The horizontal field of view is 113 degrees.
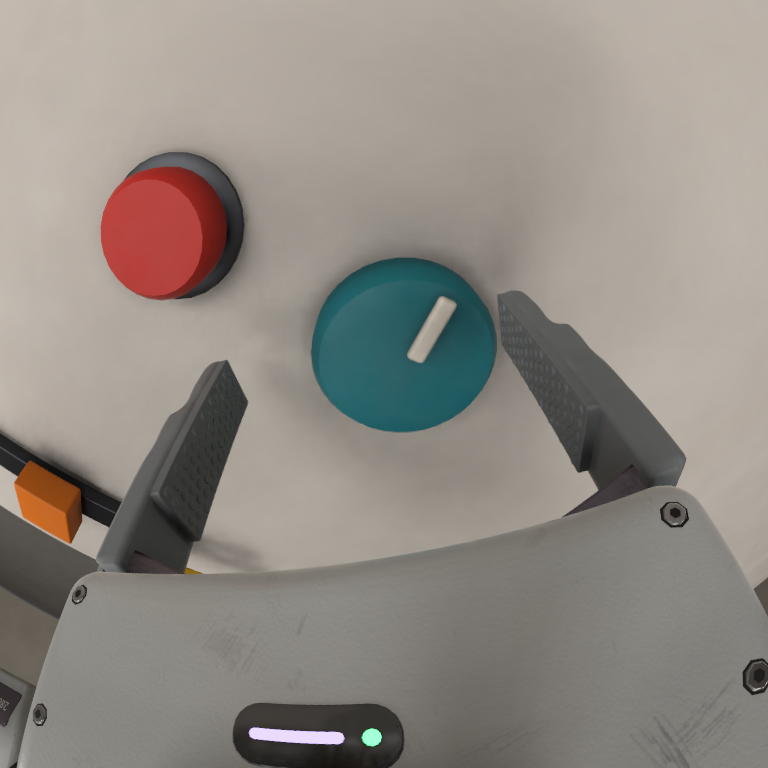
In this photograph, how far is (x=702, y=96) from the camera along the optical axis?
0.111 meters

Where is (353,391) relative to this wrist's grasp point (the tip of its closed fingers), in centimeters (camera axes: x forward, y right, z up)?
(2.5, -0.6, -1.6)

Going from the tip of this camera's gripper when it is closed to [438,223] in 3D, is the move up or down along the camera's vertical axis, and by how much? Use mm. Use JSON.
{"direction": "up", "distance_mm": 55}

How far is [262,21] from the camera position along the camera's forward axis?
0.100 meters

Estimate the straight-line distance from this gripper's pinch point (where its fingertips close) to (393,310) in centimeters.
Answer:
2.1

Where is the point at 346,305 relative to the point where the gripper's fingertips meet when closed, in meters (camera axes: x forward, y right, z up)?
(0.005, -0.007, 0.018)

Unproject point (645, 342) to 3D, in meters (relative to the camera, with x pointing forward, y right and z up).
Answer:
(0.191, 0.152, 0.024)

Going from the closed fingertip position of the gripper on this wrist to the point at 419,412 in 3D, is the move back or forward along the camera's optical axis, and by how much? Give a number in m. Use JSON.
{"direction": "forward", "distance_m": 0.034}

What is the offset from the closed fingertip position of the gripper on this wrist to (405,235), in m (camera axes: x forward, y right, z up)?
(0.011, 0.017, 0.050)

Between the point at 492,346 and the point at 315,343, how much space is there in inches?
3.00

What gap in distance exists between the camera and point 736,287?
6.73 inches

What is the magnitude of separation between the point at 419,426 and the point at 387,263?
78 mm

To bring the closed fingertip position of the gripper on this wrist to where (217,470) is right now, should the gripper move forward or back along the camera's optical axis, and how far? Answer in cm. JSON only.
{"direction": "back", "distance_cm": 2.7}

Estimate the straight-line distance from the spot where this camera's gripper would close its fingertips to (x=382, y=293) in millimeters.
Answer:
24

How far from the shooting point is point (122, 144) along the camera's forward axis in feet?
0.396

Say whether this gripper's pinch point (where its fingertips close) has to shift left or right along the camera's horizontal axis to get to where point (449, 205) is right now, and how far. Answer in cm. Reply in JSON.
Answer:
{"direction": "right", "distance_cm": 3.5}

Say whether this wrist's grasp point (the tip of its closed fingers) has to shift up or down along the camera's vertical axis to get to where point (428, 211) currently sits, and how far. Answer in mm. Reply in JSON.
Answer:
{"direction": "up", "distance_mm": 60}

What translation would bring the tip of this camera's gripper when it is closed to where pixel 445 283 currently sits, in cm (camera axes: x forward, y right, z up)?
(0.4, 3.2, 2.7)

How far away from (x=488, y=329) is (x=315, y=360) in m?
0.075

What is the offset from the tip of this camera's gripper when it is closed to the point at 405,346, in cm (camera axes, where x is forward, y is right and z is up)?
(1.4, 1.7, 0.3)
